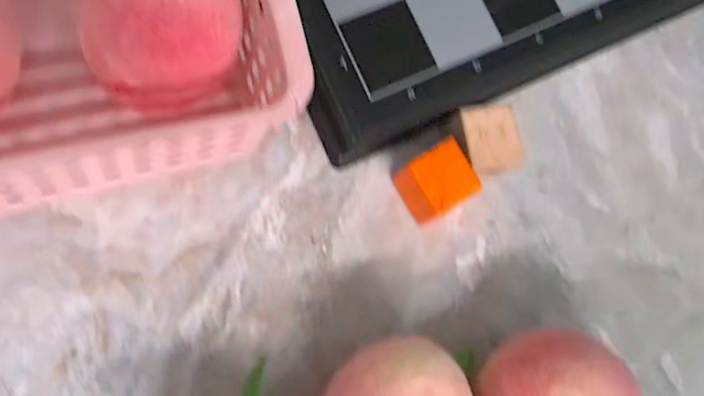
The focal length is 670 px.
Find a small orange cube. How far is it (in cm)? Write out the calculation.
Location: (435, 183)
Edge pixels: (404, 200), (469, 161)
Size in pixels = sqrt((469 - 404)^2 + (200 - 161)^2) = 76 px
Physical size: about 3.8 cm
Depth = focal length * physical size / size in pixels = 670 * 3.8 / 76 = 33.5 cm
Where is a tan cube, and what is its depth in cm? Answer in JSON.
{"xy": [488, 125], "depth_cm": 34.9}
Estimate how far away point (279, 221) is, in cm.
35.7
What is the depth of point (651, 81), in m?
0.409
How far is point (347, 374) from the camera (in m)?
0.294
